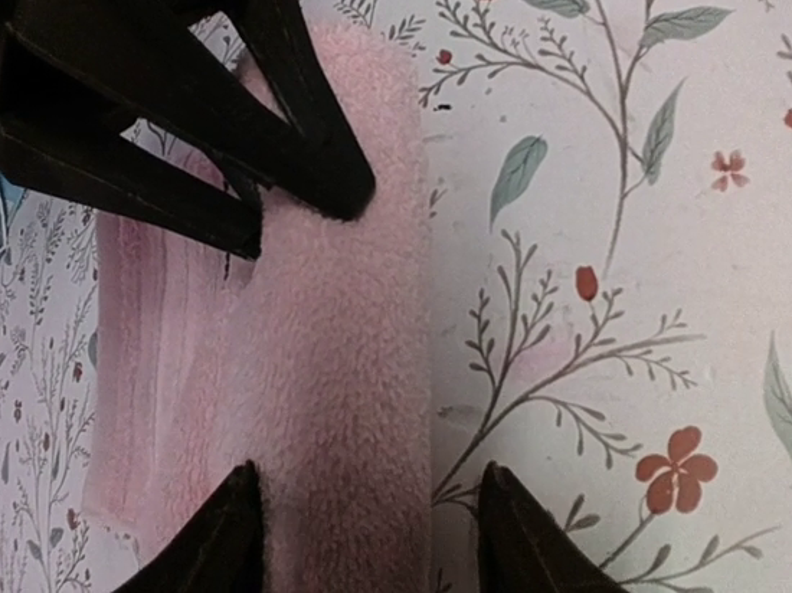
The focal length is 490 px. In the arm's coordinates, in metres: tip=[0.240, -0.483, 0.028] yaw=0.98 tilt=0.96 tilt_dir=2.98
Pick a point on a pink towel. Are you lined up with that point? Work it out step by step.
Pink towel: at (285, 363)
Where the gripper would land if it went straight down: (372, 489)
Error right in the picture: about -0.005 m
Error up in the picture: about 0.025 m
Picture right, in the arm's axes = (cos(yaw), sin(yaw)) = (cos(0.98), sin(0.98)) = (0.557, 0.830)
Picture up, in the arm's axes = (-sin(yaw), cos(yaw)) = (-0.830, 0.557)
Move = error right * picture right + error up * picture up = -0.005 * (0.557, 0.830) + 0.025 * (-0.830, 0.557) = (-0.024, 0.010) m
Target = tip + move = (0.240, -0.483) + (-0.024, 0.010) = (0.216, -0.473) m
Distance to move = sqrt((-0.024)^2 + 0.010^2) = 0.026 m
Lined up (within 0.02 m)? 0.026 >= 0.02, so no
